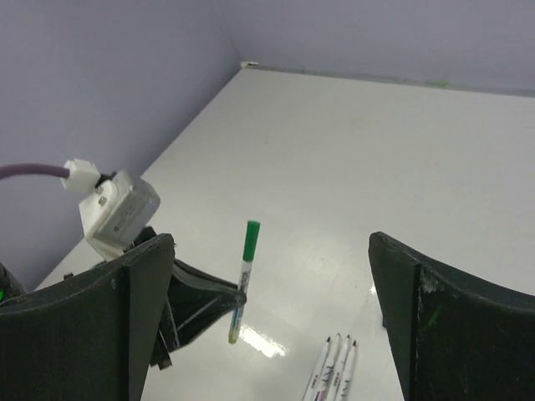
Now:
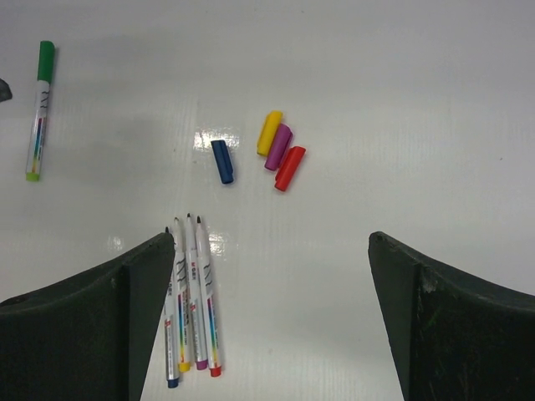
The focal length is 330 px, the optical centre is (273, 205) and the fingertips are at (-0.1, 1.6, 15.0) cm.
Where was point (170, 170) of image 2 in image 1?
[346, 299]
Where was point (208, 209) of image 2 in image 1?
[365, 339]
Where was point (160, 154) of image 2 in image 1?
[344, 285]
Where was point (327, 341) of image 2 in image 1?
out of view
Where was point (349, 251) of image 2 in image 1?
out of view
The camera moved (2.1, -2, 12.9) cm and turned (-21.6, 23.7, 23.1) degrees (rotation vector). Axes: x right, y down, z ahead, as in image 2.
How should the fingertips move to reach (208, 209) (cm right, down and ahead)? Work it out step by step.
In image 1: (365, 339)
Lens distortion: small, but the parallax is too slight for a reliable depth
Depth by eye ≈ 29.6 cm
Right of the camera = (x - centre x) × depth / focal length = (208 - 273) × 29.6 / 330 = -5.8 cm
Down from the camera = (y - centre y) × depth / focal length = (209 - 205) × 29.6 / 330 = 0.4 cm
Offset = (right, down, depth) - fingertips = (-5.8, 0.4, 29.6) - (-0.1, 1.6, 15.0) = (-5.7, -1.2, 14.6) cm
Is that point where the fingertips would close? no
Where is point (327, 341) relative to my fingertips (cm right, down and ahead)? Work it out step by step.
In image 1: out of view, so can't triangulate
Depth by eye ≈ 27.2 cm
Right of the camera = (x - centre x) × depth / focal length = (327 - 273) × 27.2 / 330 = 4.5 cm
Down from the camera = (y - centre y) × depth / focal length = (341 - 205) × 27.2 / 330 = 11.2 cm
Offset = (right, down, depth) - fingertips = (4.5, 11.2, 27.2) - (-0.1, 1.6, 15.0) = (4.6, 9.6, 12.2) cm
Is that point where the fingertips would close? no
